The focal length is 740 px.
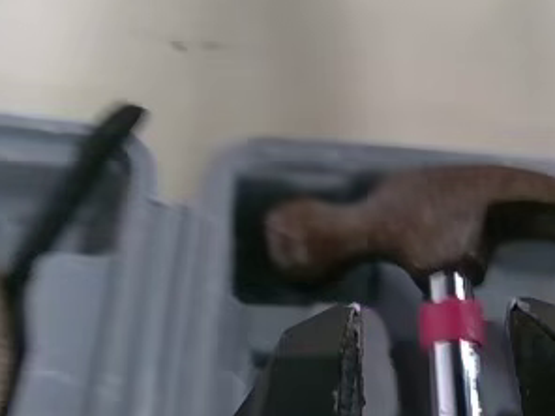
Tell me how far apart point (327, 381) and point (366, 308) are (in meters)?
0.071

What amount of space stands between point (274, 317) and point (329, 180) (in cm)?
3.4

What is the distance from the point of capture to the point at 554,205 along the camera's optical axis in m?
0.141

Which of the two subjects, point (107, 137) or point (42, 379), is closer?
point (42, 379)

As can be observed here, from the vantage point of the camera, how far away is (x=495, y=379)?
137mm

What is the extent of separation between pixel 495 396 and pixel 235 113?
0.097m

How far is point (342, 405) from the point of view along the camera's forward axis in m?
0.072

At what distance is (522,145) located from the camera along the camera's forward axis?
7.53 inches

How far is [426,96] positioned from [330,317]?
4.73 inches

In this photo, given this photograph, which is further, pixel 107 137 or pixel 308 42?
pixel 308 42

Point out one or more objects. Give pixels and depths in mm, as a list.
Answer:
- hammer (443,223): 141 mm

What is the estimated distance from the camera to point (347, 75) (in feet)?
0.668

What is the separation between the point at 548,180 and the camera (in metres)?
0.144

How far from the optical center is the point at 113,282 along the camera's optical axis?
5.62 inches

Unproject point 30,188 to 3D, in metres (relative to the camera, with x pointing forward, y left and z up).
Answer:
(0.160, 0.050, 0.004)

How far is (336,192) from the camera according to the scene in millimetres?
160

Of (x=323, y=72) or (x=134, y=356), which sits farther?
(x=323, y=72)

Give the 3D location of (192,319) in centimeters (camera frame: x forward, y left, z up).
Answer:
(13.9, 1.5, -2.1)
